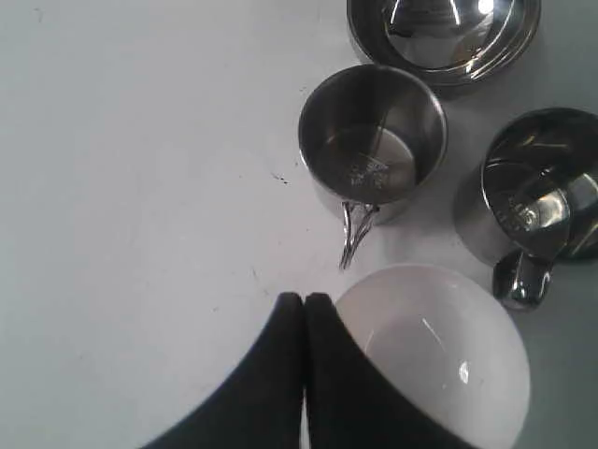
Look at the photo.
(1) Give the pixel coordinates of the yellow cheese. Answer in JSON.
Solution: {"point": null}
(2) Estimate how far the surface at <35, 111> lies from the surface at <404, 254> in the physical scene. Give it in cm. Round it. Answer in JSON.
Solution: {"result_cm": 32}
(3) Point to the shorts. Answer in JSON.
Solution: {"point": null}
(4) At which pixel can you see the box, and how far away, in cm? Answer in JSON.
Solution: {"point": null, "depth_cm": null}
